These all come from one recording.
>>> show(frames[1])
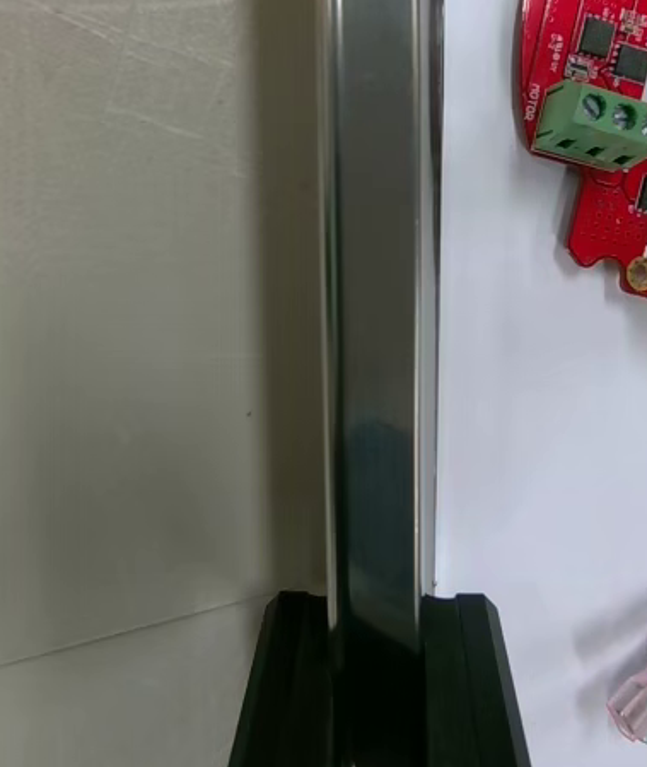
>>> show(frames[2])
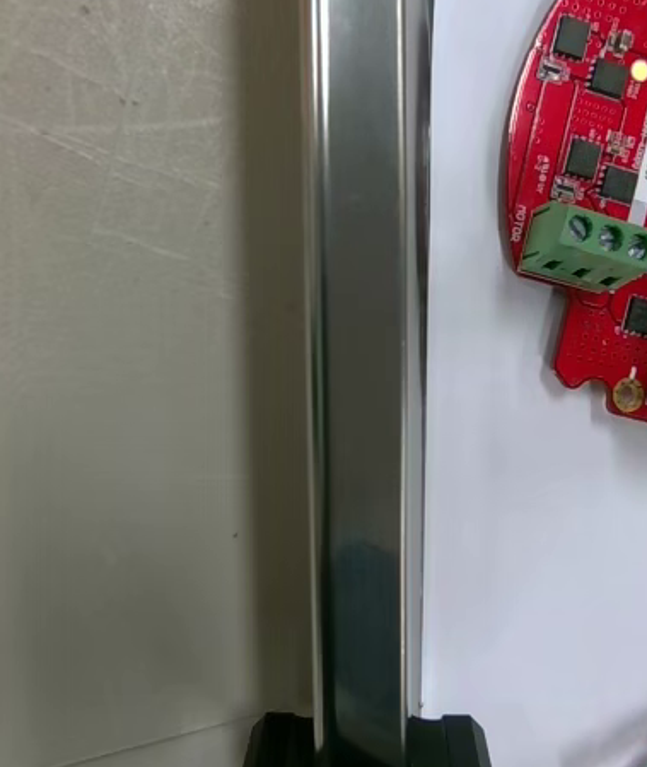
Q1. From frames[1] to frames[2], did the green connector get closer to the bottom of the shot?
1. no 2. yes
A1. 2. yes

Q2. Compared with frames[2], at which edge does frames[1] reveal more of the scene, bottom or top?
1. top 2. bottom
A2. 2. bottom

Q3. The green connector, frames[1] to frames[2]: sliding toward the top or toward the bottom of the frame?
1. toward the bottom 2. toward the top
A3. 1. toward the bottom

